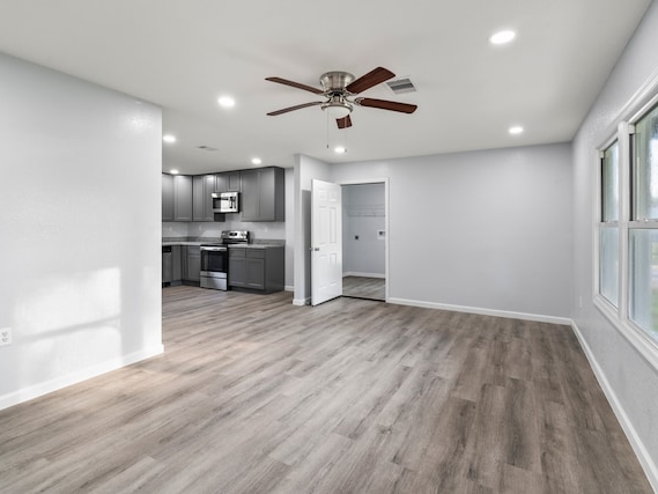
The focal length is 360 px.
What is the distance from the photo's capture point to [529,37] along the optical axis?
2171 millimetres

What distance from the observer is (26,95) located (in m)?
2.57

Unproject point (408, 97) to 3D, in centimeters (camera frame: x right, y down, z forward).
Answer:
(72, -133, 316)

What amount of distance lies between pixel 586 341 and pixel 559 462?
2.09 m

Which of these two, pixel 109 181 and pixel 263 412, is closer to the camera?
pixel 263 412

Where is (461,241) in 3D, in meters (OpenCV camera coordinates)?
(2.00, -0.09, 5.29)

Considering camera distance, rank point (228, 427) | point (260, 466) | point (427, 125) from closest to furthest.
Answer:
1. point (260, 466)
2. point (228, 427)
3. point (427, 125)

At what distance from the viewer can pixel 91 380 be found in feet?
9.65

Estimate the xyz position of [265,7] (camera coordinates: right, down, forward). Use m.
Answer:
(-0.34, -1.29, 1.94)

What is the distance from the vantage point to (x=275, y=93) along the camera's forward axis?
3.09 metres

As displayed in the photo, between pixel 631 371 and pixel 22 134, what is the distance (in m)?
4.25

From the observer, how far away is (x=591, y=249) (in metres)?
3.27

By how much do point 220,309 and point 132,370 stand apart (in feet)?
7.84

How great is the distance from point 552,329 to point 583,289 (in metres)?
0.94

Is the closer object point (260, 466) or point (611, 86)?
point (260, 466)

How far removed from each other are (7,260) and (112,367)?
3.88 ft

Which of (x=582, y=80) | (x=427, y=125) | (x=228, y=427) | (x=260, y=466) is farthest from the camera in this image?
(x=427, y=125)

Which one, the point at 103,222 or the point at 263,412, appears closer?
the point at 263,412

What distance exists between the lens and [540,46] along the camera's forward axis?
7.45 ft

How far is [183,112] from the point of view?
364 centimetres

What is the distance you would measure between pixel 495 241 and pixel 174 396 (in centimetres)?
443

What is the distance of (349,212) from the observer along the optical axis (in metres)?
8.93

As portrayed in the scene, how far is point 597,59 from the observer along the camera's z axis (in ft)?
7.95
